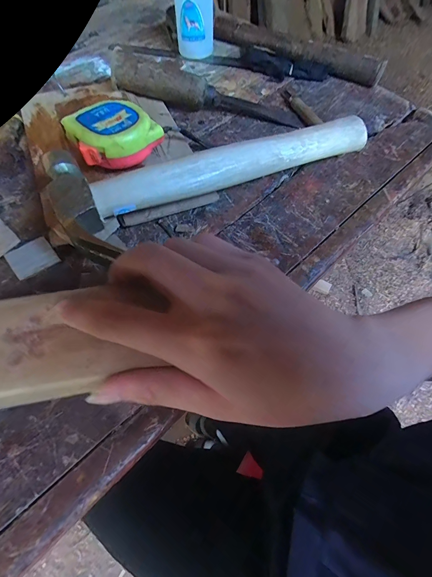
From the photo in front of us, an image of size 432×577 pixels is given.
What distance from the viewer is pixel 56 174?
8.74 inches

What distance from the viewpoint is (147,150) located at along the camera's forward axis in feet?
0.842

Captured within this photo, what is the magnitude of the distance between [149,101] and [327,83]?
25.6cm

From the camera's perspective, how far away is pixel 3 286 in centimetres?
22.5

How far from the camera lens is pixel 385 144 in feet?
1.096

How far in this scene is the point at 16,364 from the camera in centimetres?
15.3

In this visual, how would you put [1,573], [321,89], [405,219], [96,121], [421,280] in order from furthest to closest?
1. [405,219]
2. [421,280]
3. [321,89]
4. [96,121]
5. [1,573]

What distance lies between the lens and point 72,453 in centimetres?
17.4

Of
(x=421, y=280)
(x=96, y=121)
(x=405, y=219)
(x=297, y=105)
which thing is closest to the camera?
(x=96, y=121)

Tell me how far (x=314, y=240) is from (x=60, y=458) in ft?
0.832

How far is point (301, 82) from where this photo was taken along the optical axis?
15.40 inches

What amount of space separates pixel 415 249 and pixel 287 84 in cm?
151.1

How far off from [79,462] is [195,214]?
210 mm

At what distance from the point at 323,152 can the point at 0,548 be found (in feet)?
1.228

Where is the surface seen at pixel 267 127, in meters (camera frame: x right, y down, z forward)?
(0.061, -0.192, 0.338)

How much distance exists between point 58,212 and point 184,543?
0.414m

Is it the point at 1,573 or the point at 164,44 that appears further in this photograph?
the point at 164,44

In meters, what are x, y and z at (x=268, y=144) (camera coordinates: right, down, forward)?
(0.048, -0.131, 0.257)

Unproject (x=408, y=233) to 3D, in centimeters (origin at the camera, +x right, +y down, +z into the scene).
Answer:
(107.2, -30.8, 157.4)

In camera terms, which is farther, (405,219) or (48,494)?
(405,219)

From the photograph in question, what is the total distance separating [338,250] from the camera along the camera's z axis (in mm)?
256

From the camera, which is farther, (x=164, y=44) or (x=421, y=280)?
(x=421, y=280)

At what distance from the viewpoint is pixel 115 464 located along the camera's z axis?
0.572 ft
